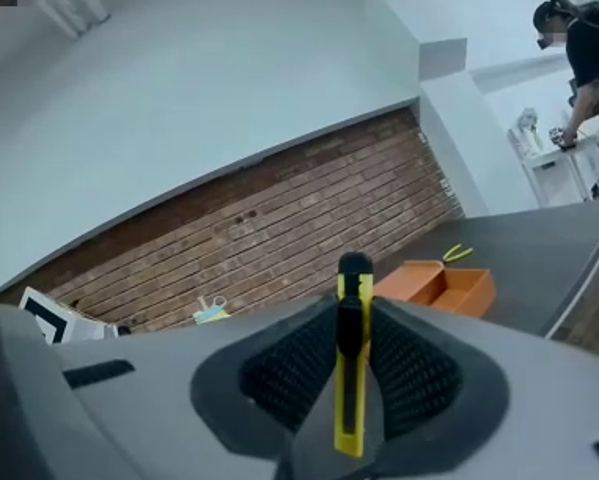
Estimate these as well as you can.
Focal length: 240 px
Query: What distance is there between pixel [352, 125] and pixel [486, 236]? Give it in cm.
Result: 90.8 cm.
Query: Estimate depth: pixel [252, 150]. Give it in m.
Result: 1.028 m.
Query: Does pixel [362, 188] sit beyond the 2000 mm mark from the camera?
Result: No.
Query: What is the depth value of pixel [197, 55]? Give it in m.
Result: 1.005 m.
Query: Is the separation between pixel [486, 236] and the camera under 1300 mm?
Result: Yes.
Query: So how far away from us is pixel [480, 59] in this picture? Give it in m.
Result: 1.061 m.
